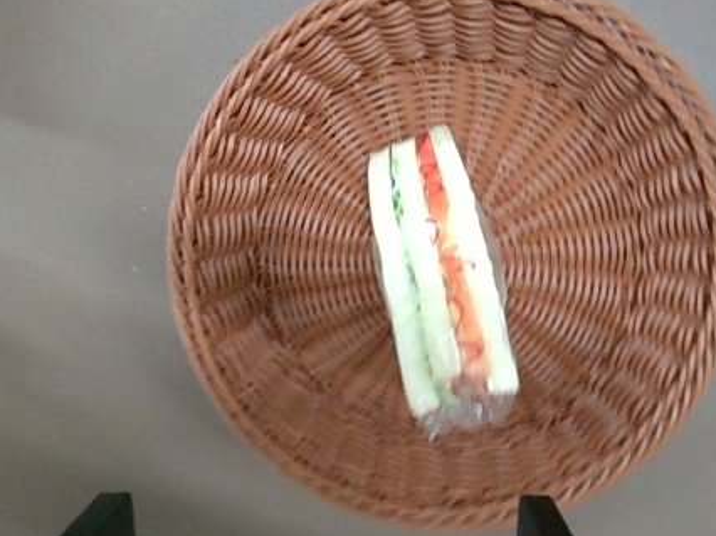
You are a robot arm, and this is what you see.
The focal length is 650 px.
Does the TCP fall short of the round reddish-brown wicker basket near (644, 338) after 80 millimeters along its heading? Yes
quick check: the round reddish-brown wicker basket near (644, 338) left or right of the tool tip right
